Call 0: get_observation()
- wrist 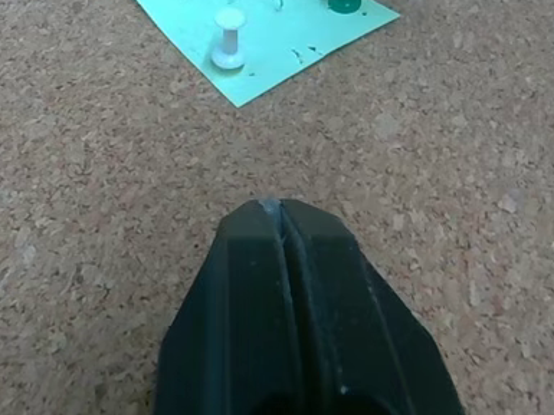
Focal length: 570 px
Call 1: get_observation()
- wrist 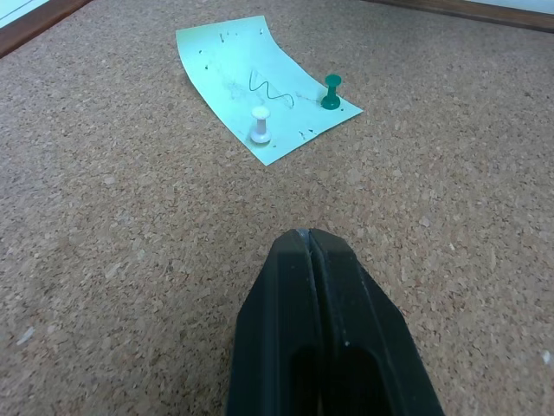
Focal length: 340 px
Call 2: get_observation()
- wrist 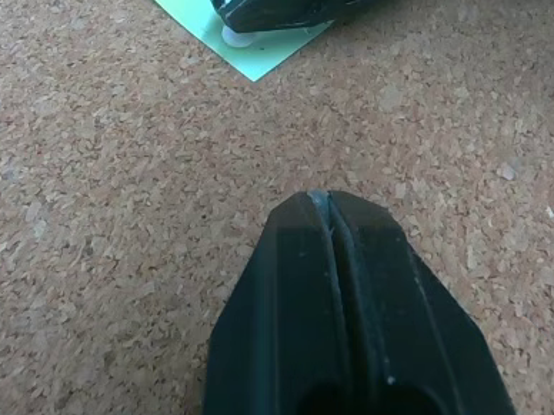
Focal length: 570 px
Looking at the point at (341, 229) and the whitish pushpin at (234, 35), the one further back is the whitish pushpin at (234, 35).
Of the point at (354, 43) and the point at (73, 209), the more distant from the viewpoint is the point at (354, 43).
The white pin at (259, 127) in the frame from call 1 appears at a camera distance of 13 cm.
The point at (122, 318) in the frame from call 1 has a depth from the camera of 9 cm.
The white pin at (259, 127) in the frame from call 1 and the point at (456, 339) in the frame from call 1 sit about 9 cm from each other.
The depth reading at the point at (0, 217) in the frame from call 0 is 10 cm.
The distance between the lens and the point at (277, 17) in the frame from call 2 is 12 cm.
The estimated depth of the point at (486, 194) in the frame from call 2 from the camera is 11 cm.
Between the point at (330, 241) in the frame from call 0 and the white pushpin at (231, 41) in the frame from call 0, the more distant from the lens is the white pushpin at (231, 41) in the frame from call 0.
